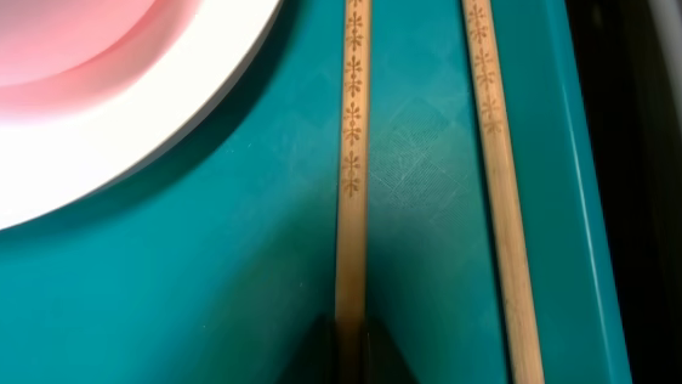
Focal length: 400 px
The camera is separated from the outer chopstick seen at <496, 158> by 10 cm.
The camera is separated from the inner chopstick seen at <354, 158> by 11 cm.
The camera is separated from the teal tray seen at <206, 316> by 10 cm.
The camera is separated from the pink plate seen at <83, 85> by 11 cm.
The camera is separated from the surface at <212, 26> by 10 cm.
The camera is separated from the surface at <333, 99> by 11 cm.
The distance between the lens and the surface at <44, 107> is 11 cm.
